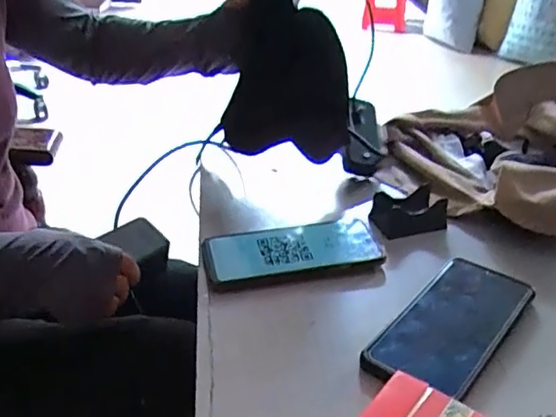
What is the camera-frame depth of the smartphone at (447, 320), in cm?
45.6
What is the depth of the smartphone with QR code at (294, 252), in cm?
53.7
